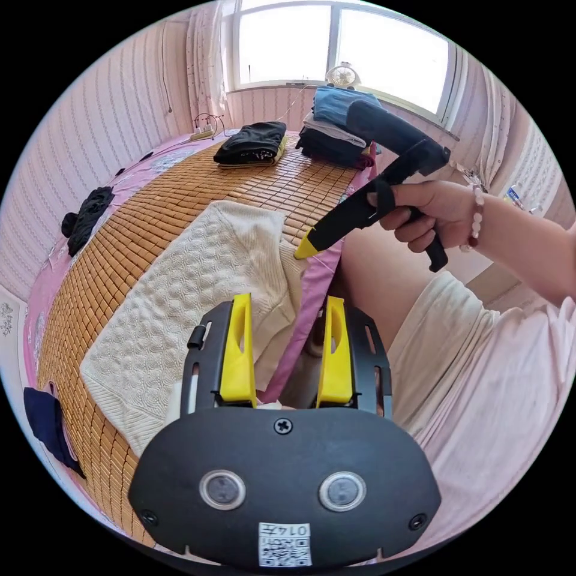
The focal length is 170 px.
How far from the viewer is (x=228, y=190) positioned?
1.358 feet

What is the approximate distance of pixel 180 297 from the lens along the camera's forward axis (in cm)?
23.3

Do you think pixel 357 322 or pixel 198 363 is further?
pixel 357 322

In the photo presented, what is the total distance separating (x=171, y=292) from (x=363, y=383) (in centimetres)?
28.1

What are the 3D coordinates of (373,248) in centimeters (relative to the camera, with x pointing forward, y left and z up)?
(27.8, -14.9, 8.2)

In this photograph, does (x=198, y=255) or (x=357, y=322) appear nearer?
(x=357, y=322)

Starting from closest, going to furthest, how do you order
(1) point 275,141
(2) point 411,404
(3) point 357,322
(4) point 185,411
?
(4) point 185,411 < (3) point 357,322 < (2) point 411,404 < (1) point 275,141

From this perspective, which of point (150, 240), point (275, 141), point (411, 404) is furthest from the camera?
point (275, 141)

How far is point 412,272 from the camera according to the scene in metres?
0.201

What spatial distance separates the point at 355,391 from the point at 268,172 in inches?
23.71

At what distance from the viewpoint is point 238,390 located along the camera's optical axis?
6.1cm

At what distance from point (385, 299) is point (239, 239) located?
25.4 cm

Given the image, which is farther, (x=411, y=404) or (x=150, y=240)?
(x=150, y=240)

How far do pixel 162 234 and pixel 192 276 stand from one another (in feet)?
0.773

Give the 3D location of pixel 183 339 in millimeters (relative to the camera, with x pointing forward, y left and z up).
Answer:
(214, 158, -67)

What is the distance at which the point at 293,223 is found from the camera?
1.138 ft

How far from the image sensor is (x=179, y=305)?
0.230 metres

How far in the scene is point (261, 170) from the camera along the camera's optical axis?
1.555 feet

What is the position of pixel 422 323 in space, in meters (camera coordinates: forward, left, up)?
(0.159, -0.152, -0.034)

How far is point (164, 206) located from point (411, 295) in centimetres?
65.8

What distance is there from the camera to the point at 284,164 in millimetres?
498

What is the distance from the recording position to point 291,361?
0.851ft

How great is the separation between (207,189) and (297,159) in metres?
0.353
